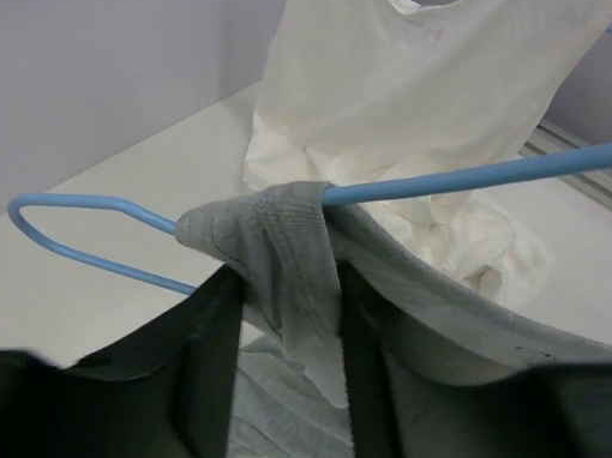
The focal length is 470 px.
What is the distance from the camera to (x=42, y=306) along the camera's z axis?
1.787 feet

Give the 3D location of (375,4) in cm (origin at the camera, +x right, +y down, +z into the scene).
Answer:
(6.7, -21.9, 45.1)

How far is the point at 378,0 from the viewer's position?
445 mm

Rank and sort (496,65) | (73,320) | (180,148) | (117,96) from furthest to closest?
(180,148) → (117,96) → (73,320) → (496,65)

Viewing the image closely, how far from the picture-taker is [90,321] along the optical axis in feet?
1.743

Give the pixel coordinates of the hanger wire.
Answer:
(469,174)

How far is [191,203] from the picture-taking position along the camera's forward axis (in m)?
0.623

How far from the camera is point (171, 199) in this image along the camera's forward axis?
628 millimetres

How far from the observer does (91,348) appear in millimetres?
513

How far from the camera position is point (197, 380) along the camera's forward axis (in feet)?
0.264

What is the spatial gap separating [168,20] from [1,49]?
0.201 metres

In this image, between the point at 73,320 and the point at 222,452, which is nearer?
the point at 222,452

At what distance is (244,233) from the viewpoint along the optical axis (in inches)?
5.03

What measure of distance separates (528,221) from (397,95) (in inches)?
9.57

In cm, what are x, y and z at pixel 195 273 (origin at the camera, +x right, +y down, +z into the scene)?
(-13.4, 5.4, 56.1)

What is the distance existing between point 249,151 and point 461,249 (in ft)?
1.001

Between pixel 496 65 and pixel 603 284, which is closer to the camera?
pixel 496 65

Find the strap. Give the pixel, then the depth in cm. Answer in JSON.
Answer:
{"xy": [276, 246], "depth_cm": 12.7}

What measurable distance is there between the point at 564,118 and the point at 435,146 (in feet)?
0.802
